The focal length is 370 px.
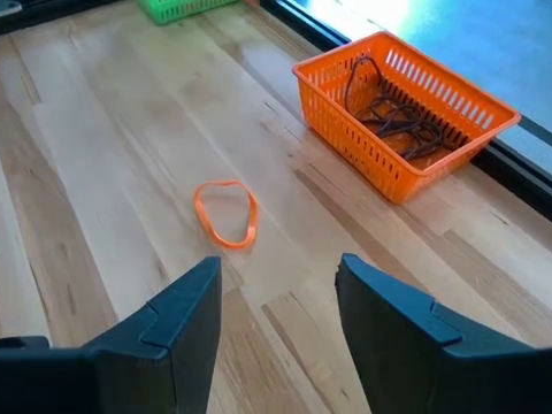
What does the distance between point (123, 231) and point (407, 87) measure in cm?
29.0

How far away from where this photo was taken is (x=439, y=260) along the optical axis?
0.935ft

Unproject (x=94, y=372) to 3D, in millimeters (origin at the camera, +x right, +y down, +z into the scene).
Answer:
(-16, 15, 32)

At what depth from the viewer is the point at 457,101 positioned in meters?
0.332

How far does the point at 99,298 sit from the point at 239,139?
18.6 cm

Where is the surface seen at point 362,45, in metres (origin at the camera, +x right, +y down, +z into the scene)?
(0.081, -0.152, 0.356)

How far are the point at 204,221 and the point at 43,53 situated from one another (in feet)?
1.101

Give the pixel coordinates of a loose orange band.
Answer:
(225, 215)

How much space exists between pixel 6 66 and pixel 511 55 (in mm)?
2240

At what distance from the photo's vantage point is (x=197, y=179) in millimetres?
324

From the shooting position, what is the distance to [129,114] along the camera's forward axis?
373 millimetres

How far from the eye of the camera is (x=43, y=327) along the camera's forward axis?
0.797ft

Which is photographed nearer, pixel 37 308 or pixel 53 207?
pixel 37 308

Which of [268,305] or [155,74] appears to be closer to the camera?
[268,305]

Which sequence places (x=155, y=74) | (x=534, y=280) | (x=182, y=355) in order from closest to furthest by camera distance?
(x=182, y=355) → (x=534, y=280) → (x=155, y=74)

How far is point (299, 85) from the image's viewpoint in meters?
0.333

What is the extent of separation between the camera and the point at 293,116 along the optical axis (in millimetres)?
375

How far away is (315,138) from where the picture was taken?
1.173ft

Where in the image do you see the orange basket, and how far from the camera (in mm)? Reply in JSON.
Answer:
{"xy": [405, 106], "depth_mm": 370}
